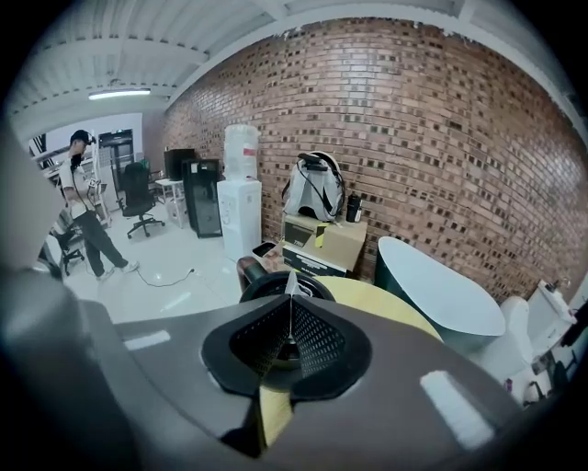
> Which of the spot at pixel 210,236 and the spot at pixel 365,189 is at the front, depth-wise?
The spot at pixel 365,189.
> Measure the spot at pixel 351,129 to the spot at pixel 316,198, straight line.
58.0 cm.
> How far is the spot at pixel 416,189 from where the picture was taken?
72.4 cm.
